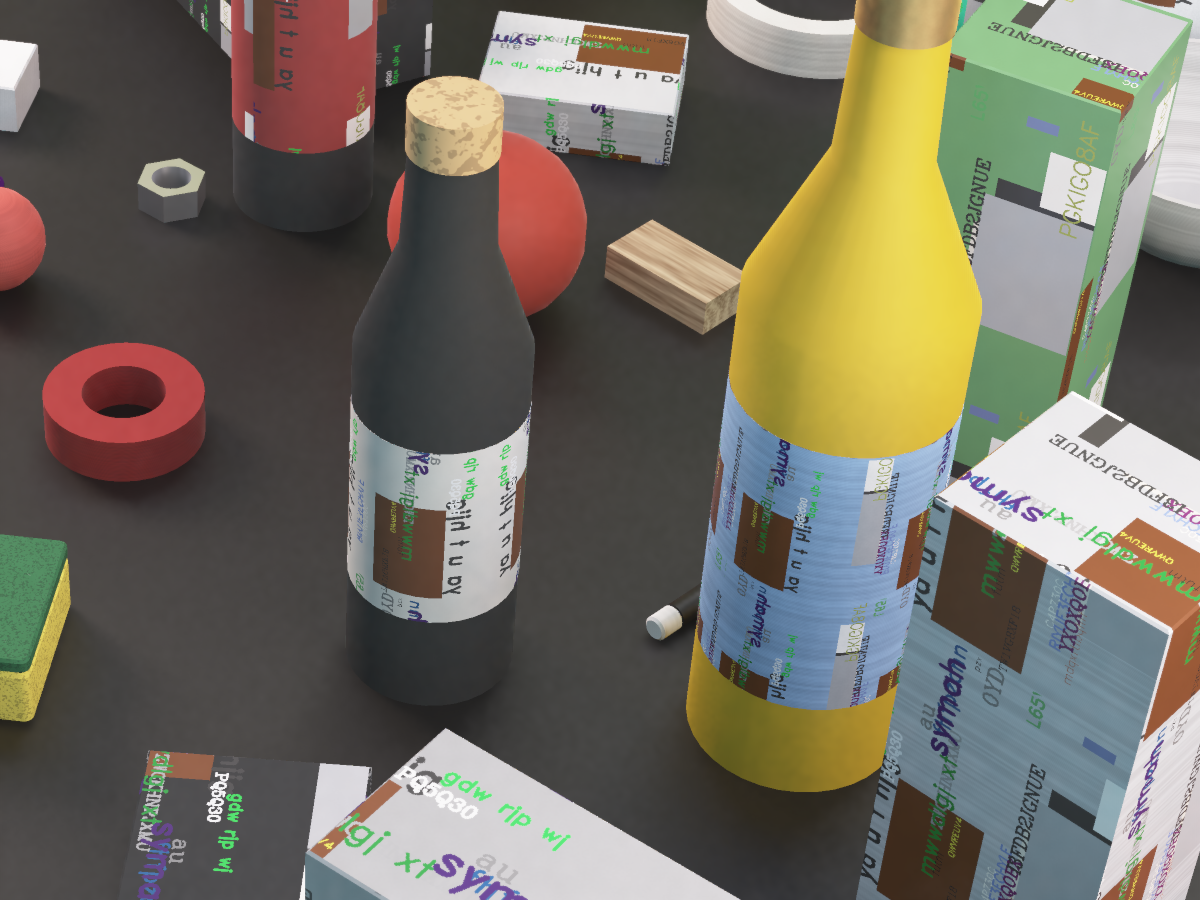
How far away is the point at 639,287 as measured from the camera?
47.12 inches

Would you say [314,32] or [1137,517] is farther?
[314,32]

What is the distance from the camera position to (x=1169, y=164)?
129.5cm

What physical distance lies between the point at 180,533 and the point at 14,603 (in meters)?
0.094

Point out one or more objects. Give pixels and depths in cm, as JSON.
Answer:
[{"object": "bottle", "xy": [837, 428], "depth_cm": 88.5}, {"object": "box", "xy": [588, 85], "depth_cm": 127.2}]

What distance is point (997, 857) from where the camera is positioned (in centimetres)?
83.3

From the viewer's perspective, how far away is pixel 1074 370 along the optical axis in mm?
1069

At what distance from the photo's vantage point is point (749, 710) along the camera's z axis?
0.970m

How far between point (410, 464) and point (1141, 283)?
1.395 feet

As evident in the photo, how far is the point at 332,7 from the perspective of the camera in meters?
1.152

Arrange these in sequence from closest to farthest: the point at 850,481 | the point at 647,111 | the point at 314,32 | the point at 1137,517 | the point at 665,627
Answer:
the point at 1137,517, the point at 850,481, the point at 665,627, the point at 314,32, the point at 647,111

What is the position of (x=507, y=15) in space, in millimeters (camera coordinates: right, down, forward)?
(-42, -199, 1312)

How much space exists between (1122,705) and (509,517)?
26.6 cm

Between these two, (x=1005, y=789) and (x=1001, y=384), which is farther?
(x=1001, y=384)

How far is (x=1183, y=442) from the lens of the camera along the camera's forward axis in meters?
1.151

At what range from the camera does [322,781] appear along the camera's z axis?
0.937 metres

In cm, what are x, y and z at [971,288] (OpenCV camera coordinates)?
(11.5, -5.0, 88.6)

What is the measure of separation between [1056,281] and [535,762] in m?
0.255
